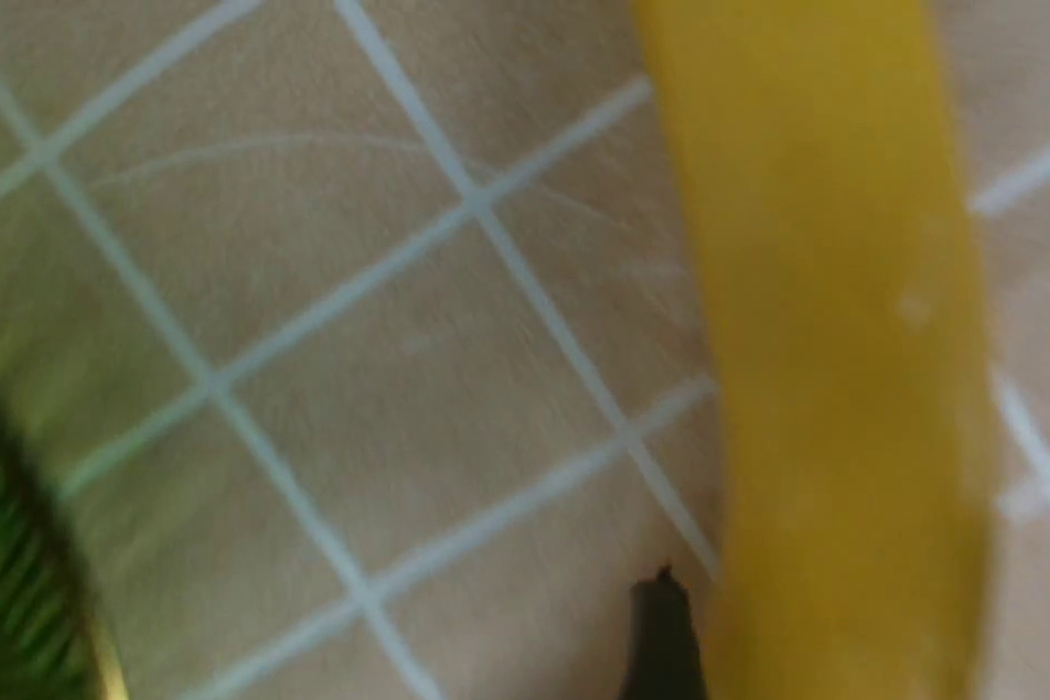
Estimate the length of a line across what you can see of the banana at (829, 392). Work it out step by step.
Actual size ~ 3.7 cm
Endpoints: (720, 404), (989, 375)
Size in the image = sqrt((989 - 720)**2 + (404 - 375)**2) = 271 px
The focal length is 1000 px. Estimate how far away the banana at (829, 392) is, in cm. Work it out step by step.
Depth = focal length * actual size / size in the image = 1000 * 3.7 / 271 = 13.7 cm
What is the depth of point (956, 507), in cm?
13.9
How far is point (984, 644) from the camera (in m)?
0.15
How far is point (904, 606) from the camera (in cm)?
14.2
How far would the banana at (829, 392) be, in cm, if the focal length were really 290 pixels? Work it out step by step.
Depth = focal length * actual size / size in the image = 290 * 3.7 / 271 = 4.0 cm
